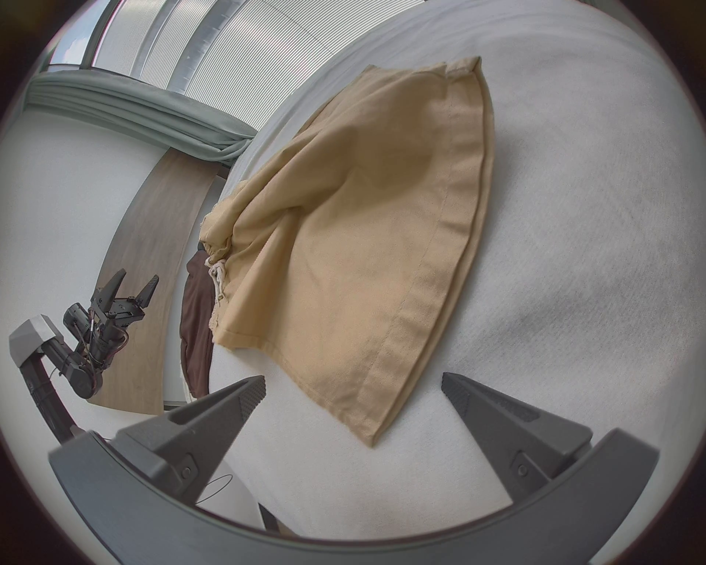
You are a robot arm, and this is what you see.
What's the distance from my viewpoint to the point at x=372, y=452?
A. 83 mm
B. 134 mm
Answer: A
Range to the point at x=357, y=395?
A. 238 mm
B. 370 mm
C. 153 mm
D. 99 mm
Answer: D
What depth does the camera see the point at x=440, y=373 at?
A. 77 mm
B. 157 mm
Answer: A
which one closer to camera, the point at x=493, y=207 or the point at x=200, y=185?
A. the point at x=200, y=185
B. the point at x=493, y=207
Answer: B
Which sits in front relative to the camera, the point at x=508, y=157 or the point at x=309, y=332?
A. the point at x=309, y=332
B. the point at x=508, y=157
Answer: B
